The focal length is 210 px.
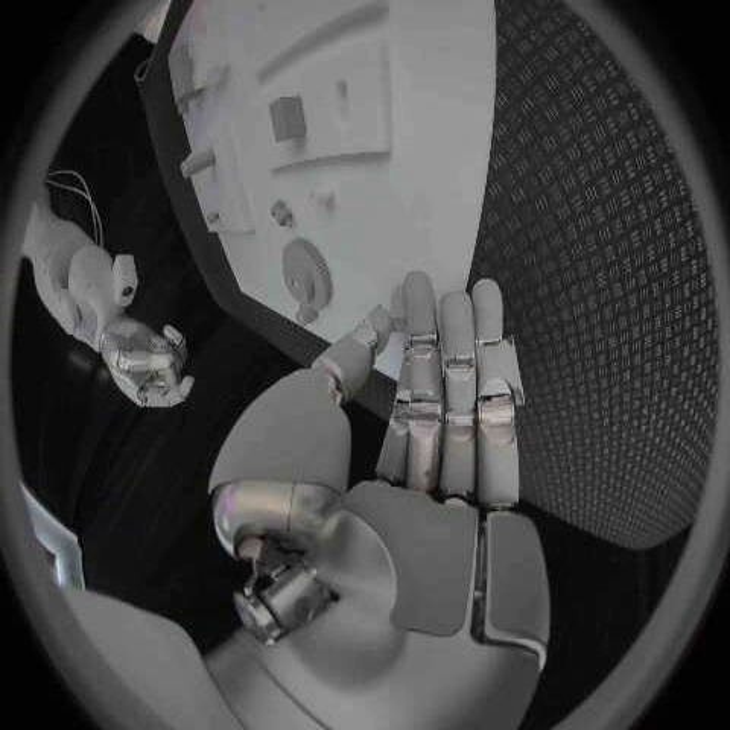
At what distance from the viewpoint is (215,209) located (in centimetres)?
19.0

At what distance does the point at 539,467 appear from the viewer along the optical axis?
15.3cm

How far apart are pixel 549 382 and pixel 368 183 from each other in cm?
16.0

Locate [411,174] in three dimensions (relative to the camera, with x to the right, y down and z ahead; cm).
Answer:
(2.3, -8.1, 8.9)

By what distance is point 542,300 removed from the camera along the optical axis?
0.292ft

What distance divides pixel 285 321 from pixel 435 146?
26.8 cm

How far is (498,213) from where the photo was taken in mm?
81

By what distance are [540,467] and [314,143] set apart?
28.9 centimetres

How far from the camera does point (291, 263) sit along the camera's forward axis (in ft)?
0.556

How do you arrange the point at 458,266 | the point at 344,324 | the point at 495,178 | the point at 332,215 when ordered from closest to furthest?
the point at 495,178 → the point at 458,266 → the point at 332,215 → the point at 344,324

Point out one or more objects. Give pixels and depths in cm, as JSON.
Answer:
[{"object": "disc", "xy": [307, 274], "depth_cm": 16.5}]

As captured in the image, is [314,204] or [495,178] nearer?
[495,178]

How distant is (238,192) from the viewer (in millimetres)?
157

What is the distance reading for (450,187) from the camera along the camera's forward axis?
83 millimetres

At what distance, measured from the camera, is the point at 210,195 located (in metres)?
0.177

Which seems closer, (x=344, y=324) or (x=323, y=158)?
(x=323, y=158)

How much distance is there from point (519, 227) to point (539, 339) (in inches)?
2.29

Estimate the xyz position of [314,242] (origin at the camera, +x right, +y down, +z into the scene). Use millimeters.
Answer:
(-46, -83, 158)
